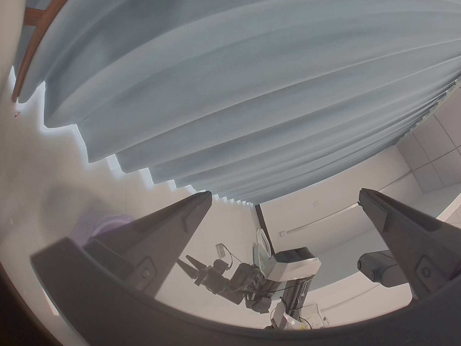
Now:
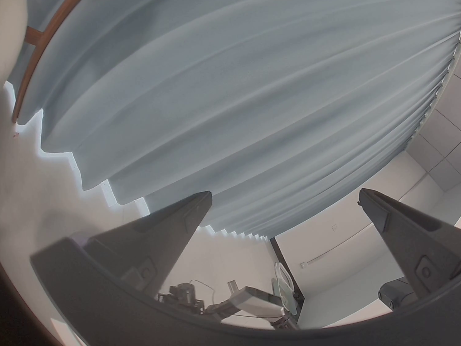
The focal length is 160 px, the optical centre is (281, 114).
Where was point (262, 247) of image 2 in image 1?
[246, 212]
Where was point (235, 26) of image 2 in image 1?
[269, 17]
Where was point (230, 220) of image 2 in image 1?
[223, 187]
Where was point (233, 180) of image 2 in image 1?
[236, 156]
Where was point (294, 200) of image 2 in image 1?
[286, 175]
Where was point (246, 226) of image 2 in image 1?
[236, 193]
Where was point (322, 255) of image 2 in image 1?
[300, 227]
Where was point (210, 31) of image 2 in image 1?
[242, 20]
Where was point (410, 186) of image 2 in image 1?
[393, 179]
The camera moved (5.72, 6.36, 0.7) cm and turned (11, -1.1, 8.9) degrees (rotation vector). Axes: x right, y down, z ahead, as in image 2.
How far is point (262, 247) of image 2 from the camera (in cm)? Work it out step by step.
In image 1: (246, 212)
Lens distortion: too large to triangulate
Estimated depth ≈ 164.6 cm
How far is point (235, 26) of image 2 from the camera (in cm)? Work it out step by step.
In image 1: (269, 17)
Lens distortion: too large to triangulate
Estimated depth ≈ 32.5 cm
